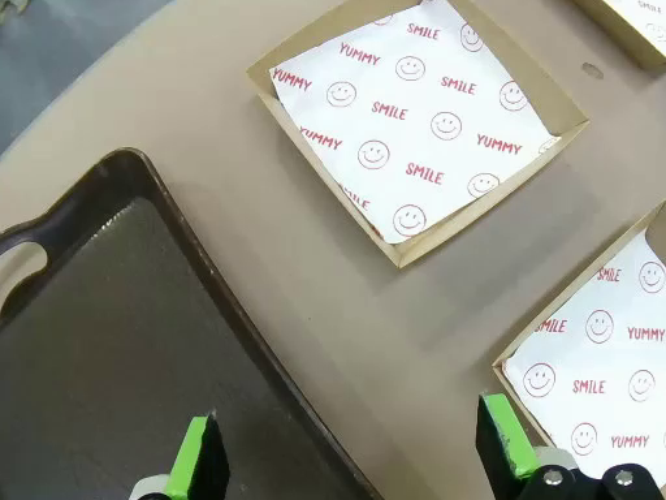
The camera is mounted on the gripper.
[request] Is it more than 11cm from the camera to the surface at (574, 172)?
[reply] yes
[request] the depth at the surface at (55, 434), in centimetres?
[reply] around 26cm
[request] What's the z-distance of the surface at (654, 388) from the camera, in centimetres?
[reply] around 22cm
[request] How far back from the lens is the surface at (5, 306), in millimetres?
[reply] around 281mm
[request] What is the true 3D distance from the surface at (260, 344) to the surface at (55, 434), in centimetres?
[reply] around 16cm
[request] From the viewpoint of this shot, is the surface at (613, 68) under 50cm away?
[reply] yes
